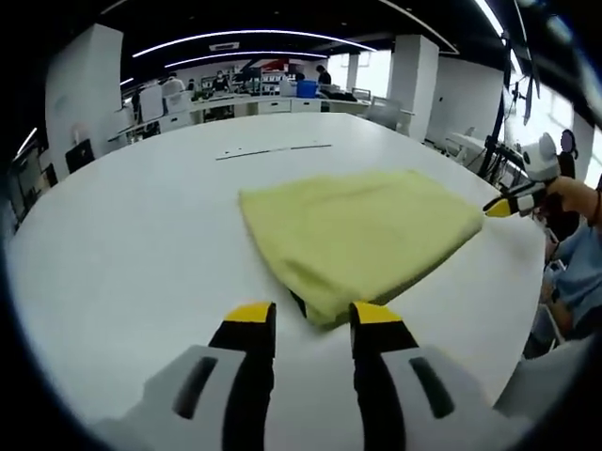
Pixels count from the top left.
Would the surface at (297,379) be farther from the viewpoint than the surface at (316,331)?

no

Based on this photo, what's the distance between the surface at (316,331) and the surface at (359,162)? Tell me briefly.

~358 mm

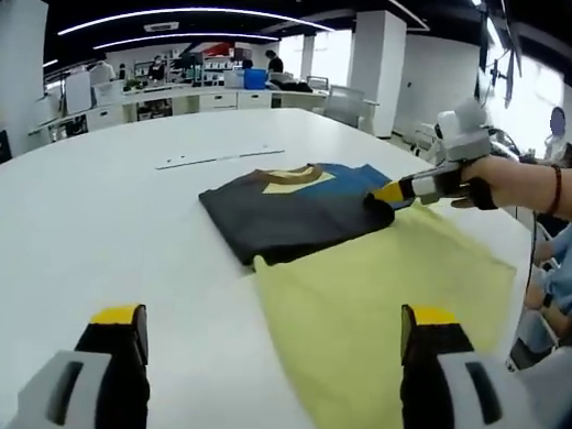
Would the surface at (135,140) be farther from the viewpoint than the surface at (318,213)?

yes

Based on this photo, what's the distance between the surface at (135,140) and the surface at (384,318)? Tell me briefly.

~721 mm

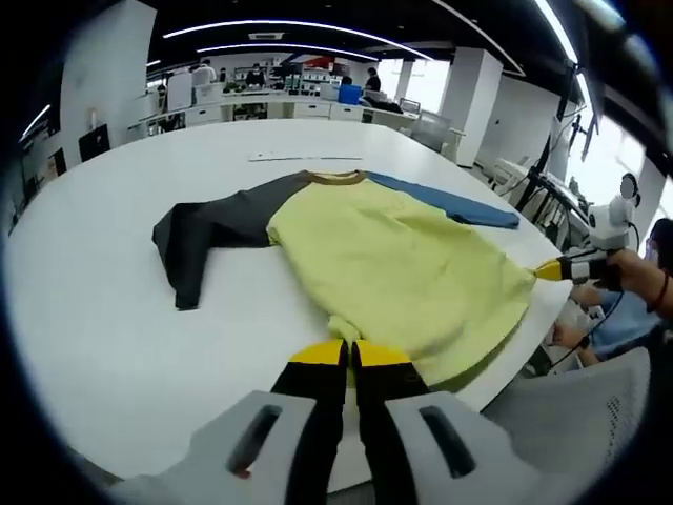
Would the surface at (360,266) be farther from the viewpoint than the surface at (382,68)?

no

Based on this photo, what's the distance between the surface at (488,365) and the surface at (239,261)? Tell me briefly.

~302 mm

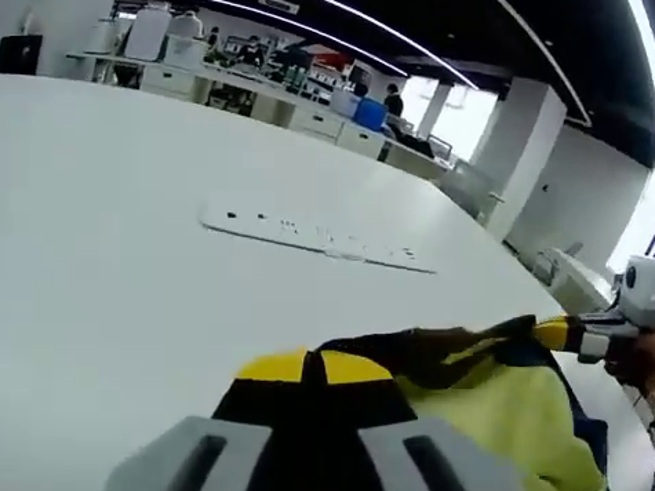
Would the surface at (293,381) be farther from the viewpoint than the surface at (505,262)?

no

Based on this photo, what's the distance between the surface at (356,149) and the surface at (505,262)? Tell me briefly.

~1892 mm

